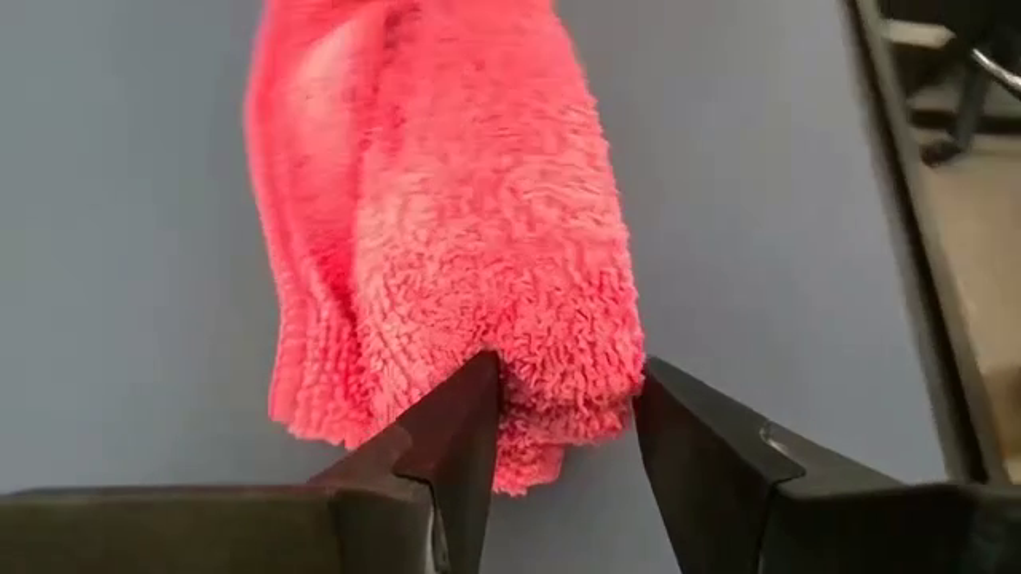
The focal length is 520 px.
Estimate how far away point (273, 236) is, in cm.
12.5
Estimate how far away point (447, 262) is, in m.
0.111
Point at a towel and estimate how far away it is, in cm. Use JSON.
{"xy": [463, 239], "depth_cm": 11.0}
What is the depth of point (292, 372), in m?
0.116
